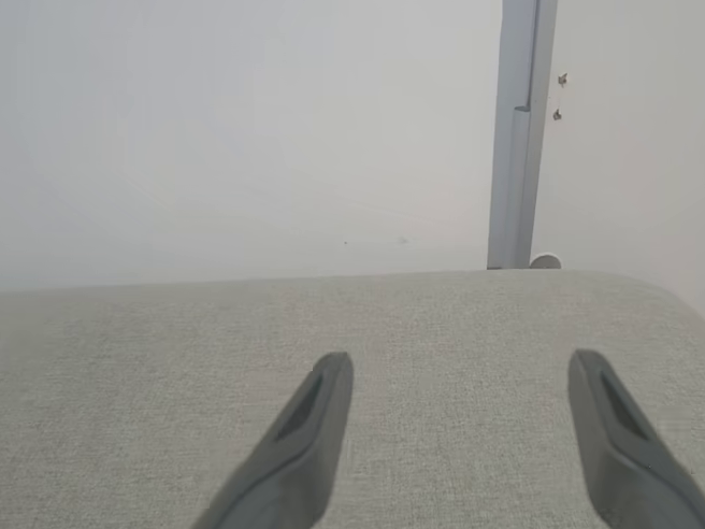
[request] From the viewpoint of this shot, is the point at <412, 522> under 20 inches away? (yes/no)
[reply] yes
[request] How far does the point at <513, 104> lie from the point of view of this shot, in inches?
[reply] 21.4 inches
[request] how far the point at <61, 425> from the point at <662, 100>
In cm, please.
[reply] 61.3 centimetres
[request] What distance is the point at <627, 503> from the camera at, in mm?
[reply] 71 millimetres
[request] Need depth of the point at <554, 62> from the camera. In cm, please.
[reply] 52.8 centimetres
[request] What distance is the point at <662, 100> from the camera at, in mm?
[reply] 541 millimetres
